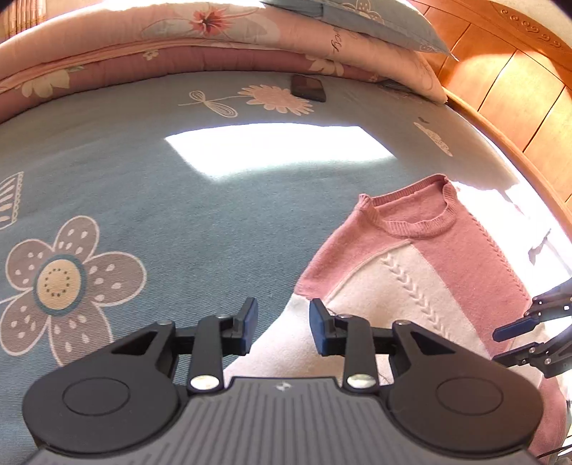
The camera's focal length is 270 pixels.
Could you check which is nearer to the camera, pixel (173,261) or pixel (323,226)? Pixel (173,261).
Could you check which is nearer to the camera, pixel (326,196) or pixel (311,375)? Pixel (311,375).
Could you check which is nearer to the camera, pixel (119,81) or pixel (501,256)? Pixel (501,256).
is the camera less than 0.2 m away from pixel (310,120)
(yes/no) No.
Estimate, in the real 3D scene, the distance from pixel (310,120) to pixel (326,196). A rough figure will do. About 0.20 m.
